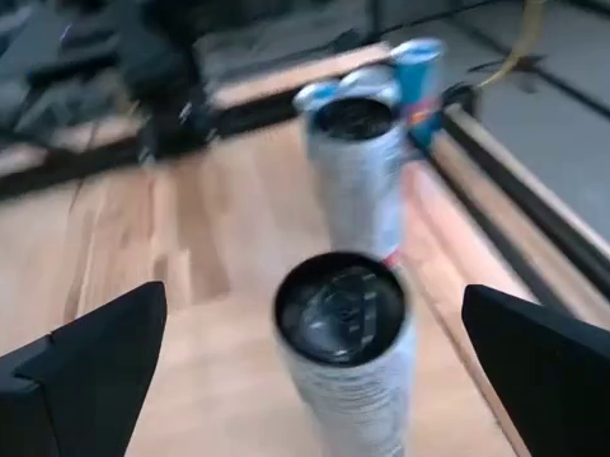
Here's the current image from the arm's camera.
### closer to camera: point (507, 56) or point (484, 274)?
point (484, 274)

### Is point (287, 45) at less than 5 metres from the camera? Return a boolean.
True

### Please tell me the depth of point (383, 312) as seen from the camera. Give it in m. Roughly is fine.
0.16

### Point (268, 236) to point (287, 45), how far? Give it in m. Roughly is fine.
2.87

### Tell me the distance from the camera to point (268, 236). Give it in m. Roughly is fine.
0.49

